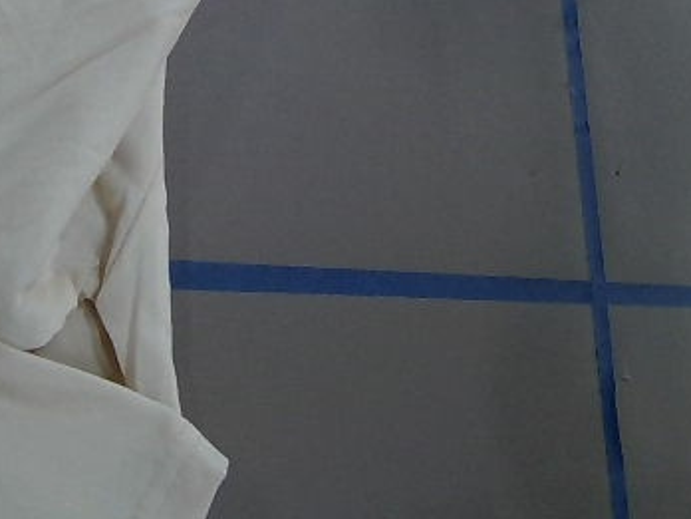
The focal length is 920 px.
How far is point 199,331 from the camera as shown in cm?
30.8

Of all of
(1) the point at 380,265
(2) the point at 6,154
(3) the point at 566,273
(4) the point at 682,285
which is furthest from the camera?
(4) the point at 682,285

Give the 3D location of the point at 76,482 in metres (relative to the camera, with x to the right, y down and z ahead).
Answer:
(-0.077, 0.064, 0.265)

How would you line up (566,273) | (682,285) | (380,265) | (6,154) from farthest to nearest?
(682,285) → (566,273) → (380,265) → (6,154)

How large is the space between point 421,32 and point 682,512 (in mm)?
241

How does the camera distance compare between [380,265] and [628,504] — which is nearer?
[380,265]

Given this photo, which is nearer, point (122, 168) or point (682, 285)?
point (122, 168)

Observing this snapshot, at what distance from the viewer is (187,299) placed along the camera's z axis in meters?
0.307

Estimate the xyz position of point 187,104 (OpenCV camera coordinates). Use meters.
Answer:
(-0.055, -0.054, 0.318)

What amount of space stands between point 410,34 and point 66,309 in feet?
0.636

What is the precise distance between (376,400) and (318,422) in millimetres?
26

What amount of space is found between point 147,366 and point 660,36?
1.087 ft

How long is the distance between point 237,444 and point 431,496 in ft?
0.276

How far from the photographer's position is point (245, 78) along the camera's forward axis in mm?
333

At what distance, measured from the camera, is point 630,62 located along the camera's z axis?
463mm

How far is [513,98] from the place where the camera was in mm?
412

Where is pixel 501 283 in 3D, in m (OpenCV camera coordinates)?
(0.064, 0.010, 0.391)

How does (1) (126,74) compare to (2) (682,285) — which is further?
(2) (682,285)

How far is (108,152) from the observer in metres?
0.270

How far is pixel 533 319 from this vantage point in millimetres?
398

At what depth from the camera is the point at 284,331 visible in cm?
32.7

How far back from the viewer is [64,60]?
27.8 cm

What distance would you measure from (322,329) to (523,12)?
187 millimetres
